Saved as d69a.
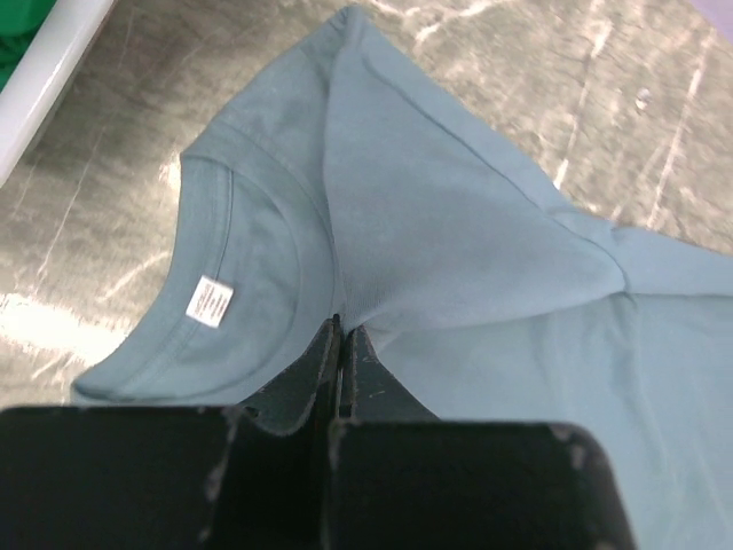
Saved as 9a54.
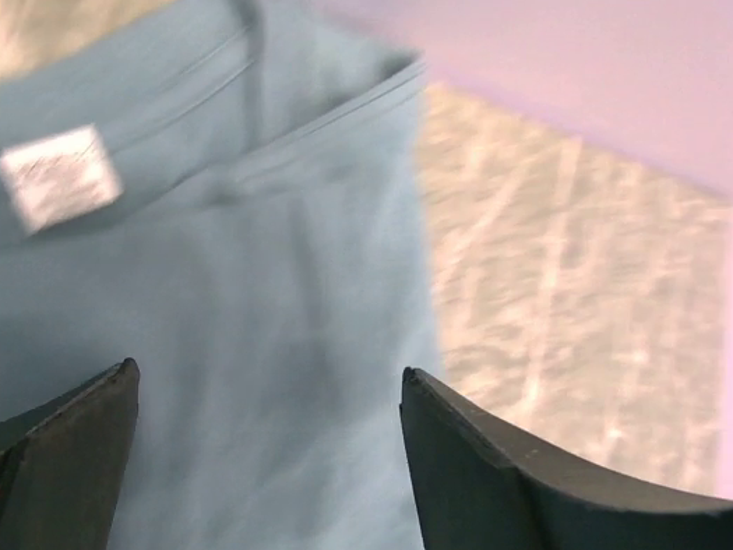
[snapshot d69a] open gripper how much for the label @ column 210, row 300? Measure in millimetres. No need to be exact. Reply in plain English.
Roughly 21 mm.
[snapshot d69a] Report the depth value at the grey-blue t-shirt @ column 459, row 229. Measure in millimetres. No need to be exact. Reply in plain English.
It's 291 mm away.
